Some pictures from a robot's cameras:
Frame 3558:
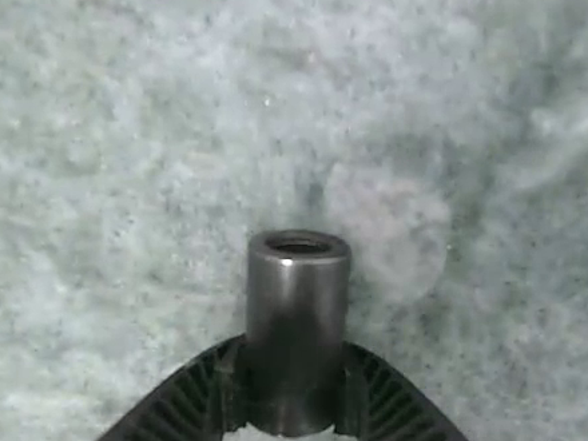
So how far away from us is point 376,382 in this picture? Approx. 0.111 m.
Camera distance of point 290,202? Approx. 0.129 m.
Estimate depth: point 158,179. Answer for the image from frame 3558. Approx. 0.130 m.
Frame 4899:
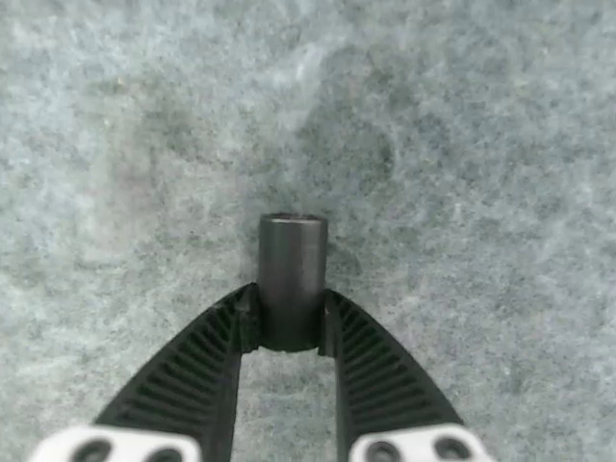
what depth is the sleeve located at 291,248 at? Approx. 0.114 m.
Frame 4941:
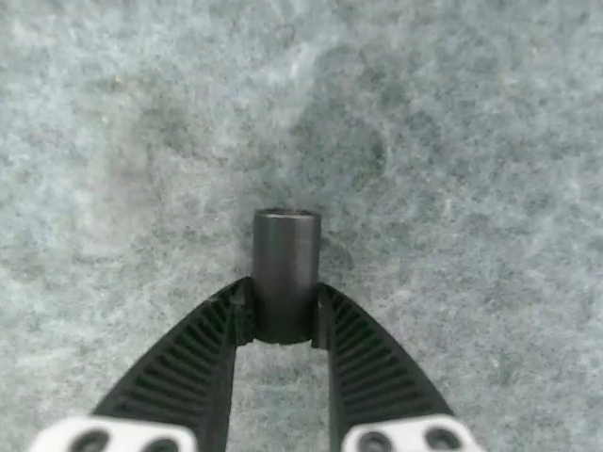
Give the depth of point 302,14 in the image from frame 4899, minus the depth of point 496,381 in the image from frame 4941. -0.023 m.
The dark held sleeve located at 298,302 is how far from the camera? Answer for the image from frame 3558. Approx. 0.108 m.
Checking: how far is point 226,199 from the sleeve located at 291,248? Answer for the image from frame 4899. Approx. 0.027 m.
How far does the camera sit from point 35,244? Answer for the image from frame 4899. Approx. 0.130 m.
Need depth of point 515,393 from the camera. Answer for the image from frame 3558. Approx. 0.128 m.
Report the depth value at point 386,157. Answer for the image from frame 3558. Approx. 0.127 m.
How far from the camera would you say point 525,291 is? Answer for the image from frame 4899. Approx. 0.130 m.
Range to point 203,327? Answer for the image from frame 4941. Approx. 0.105 m.
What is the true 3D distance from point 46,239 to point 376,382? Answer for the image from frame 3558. Approx. 0.075 m.
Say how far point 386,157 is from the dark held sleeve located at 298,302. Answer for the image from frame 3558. Approx. 0.039 m.
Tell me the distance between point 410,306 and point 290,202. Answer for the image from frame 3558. Approx. 0.034 m.
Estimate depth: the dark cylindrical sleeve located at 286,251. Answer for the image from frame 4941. Approx. 0.114 m.
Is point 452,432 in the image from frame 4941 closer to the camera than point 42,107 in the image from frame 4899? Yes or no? Yes.
